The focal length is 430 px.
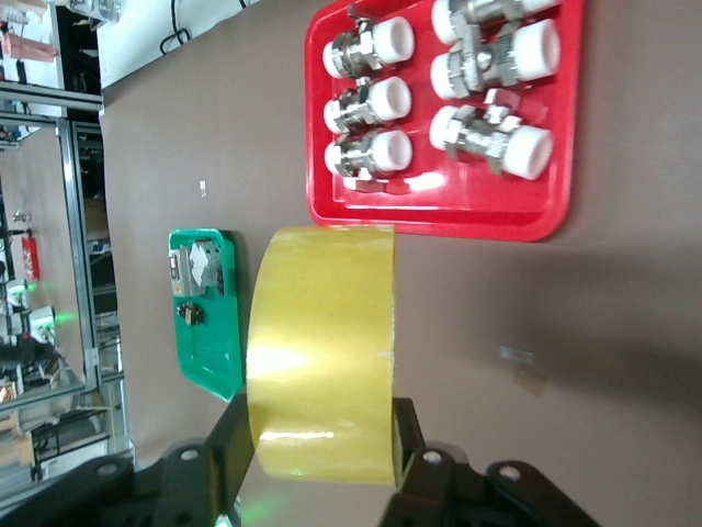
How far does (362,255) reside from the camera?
0.515 feet

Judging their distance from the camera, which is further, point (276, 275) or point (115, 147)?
point (115, 147)

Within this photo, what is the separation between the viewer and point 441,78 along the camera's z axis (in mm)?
376

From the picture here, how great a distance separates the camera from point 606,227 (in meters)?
0.339

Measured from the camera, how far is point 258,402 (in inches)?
5.57

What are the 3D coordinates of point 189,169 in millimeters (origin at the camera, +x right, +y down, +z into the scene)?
(-347, -202, 892)

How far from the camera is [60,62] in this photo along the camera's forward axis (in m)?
1.765

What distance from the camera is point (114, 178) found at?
1.291m

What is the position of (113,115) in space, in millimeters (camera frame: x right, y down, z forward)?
(-704, -438, 1233)

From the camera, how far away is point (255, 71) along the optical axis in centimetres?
67.6

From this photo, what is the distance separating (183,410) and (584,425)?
0.975 meters

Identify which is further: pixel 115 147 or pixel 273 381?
pixel 115 147

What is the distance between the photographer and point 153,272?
1.124 metres

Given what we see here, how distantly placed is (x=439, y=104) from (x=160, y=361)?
41.14 inches

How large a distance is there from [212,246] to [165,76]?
435mm

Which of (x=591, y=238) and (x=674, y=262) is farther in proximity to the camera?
(x=591, y=238)

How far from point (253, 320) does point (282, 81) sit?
0.567 meters

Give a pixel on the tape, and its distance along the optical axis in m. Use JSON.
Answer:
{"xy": [324, 342], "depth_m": 0.140}
